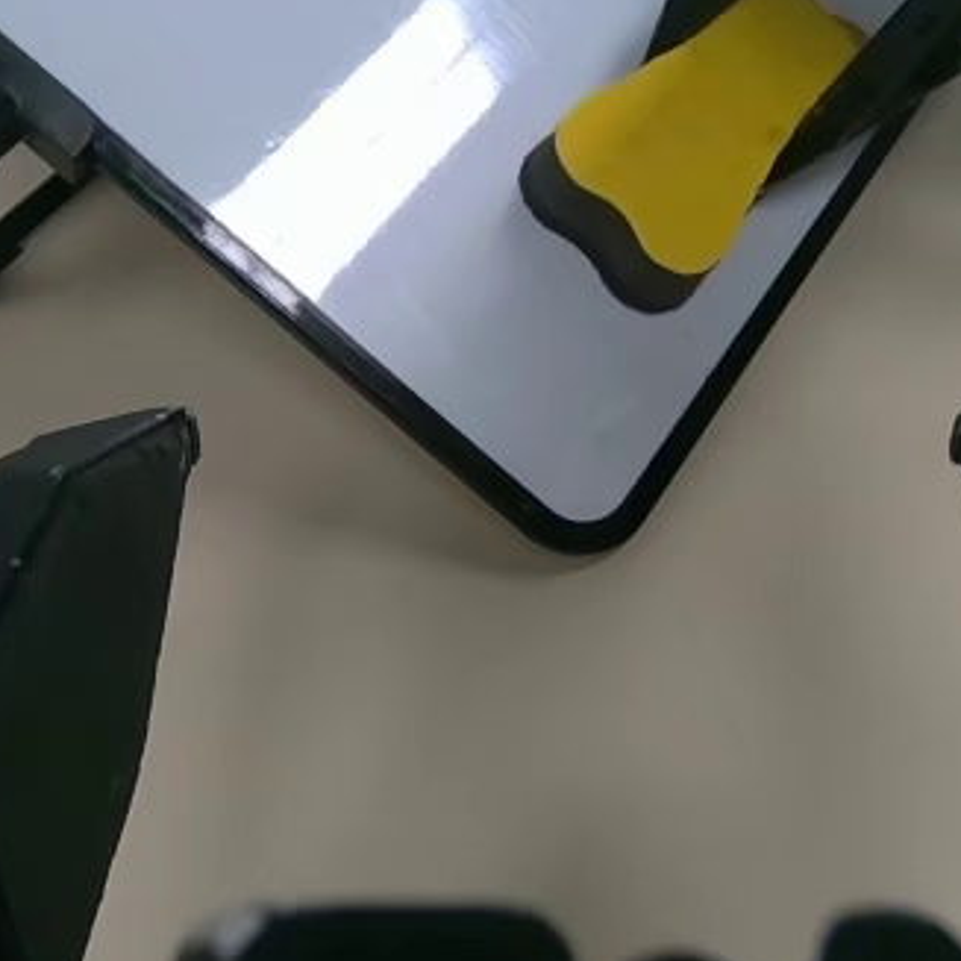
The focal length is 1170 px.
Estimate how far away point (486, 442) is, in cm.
18.0
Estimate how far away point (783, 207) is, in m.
0.210
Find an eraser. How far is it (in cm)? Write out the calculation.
Pixel: (695, 157)
Endpoints: (638, 69), (762, 186)
Size in pixels = sqrt((762 - 638)**2 + (186 - 69)**2) = 170 px
Real size ~ 2.9 cm
Distance from the camera = focal length * real size / size in pixels = 1170 * 2.9 / 170 = 20.0 cm
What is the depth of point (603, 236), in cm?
19.2
